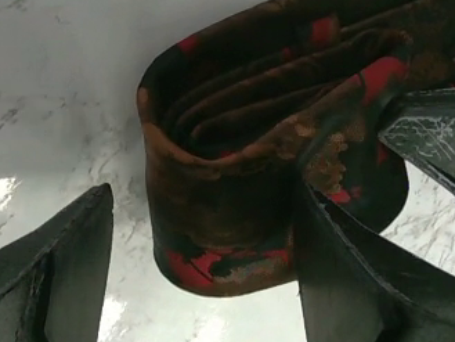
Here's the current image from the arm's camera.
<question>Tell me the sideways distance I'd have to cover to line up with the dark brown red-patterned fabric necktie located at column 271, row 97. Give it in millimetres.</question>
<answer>Something like 20 millimetres right.</answer>
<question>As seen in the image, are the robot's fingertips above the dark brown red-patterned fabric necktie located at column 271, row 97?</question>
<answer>No.</answer>
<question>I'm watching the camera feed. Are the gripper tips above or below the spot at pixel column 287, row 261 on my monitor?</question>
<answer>The gripper tips appear above the spot at pixel column 287, row 261 in the picture.</answer>
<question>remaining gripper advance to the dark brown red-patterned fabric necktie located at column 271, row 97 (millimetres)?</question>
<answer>27 millimetres.</answer>
